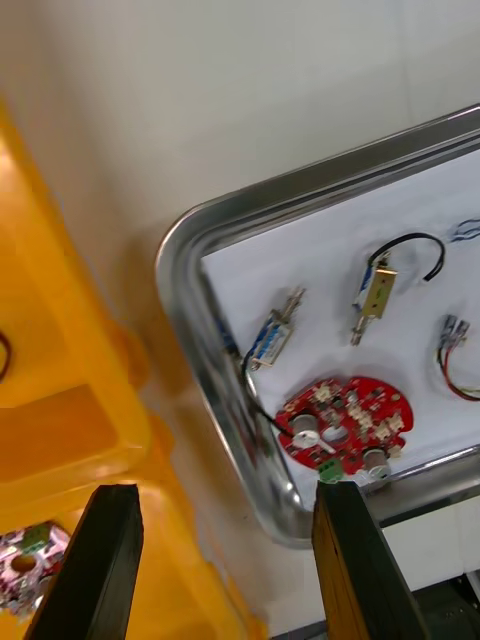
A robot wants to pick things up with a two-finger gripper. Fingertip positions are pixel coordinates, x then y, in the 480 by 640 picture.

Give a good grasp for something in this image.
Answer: [[337, 303], [392, 306]]

